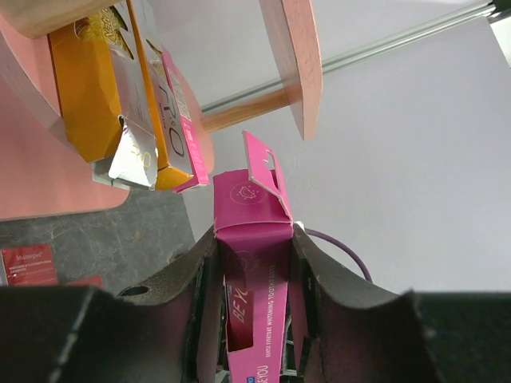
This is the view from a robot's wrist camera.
Q: left or right: gripper position relative to the yellow carton at <98, 72> in the image?
a: left b: right
A: b: right
Q: In the picture, do the jaws of the gripper sit to the left or to the right of the red carton at <29, 265>?
a: left b: right
A: b: right
Q: Direction check: does moving the pink carton at <252, 213> to the red carton at <29, 265> mean going left or right in the image?
a: right b: left
A: b: left
Q: Determine whether a 0.2 meters forward translation of the gripper moves the fingertips beyond the point level with the yellow carton at <98, 72>.
a: Yes b: No
A: a: Yes
Q: Which is it in the photo: is the red carton at <29, 265> up or down from the yellow carton at <98, 72>?
a: up b: down
A: b: down
Q: depth check: moving the red carton at <29, 265> to the pink carton at <252, 213>, does it go closer to the camera or farther from it?
a: farther b: closer
A: b: closer
Q: If the yellow carton at <98, 72> were slid to the pink carton at <252, 213>, which way would it move in the image, down or up?
a: down b: up
A: a: down
